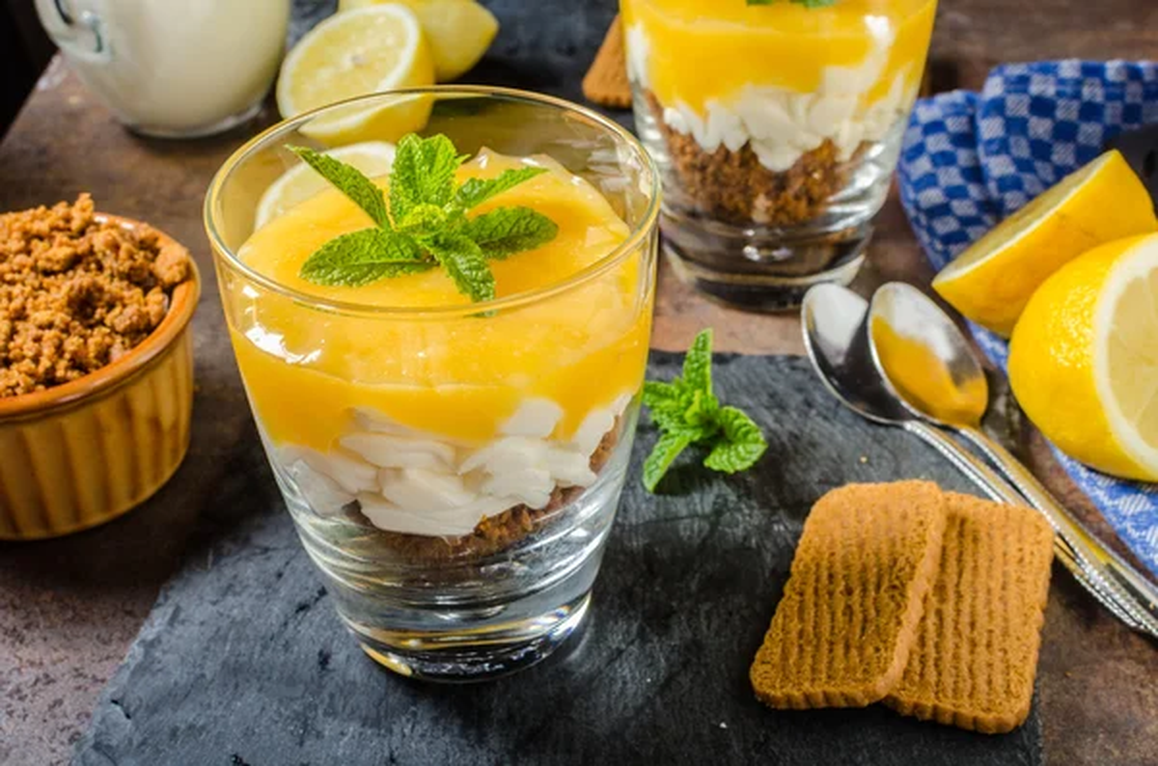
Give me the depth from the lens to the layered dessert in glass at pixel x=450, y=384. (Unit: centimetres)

I'd estimate 31.1 centimetres.

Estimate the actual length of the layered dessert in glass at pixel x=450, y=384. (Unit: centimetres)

I'd say 10.3 centimetres.

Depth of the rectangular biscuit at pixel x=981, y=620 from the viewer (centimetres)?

About 37.2 centimetres from the camera.

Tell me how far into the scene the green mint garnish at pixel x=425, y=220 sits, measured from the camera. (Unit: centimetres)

Maybe 33.3 centimetres.

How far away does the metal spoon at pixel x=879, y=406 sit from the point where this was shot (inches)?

I'd say 17.2 inches.

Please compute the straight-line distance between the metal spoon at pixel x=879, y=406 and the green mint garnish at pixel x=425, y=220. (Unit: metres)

Around 0.147 metres.

